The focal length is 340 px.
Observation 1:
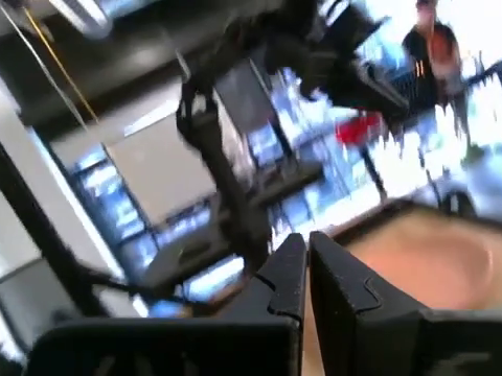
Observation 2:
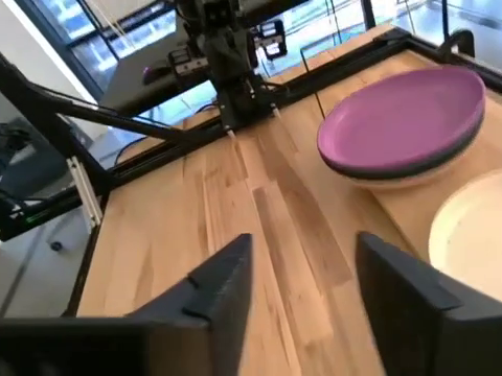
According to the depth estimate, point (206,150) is 73 cm from the camera.
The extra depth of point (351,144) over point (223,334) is 37 cm.
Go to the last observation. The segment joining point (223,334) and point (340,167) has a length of 33 cm.
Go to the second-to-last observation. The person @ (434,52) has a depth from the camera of 244 cm.
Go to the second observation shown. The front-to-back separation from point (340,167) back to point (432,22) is 216 cm.
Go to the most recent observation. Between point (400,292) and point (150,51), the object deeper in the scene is point (150,51).
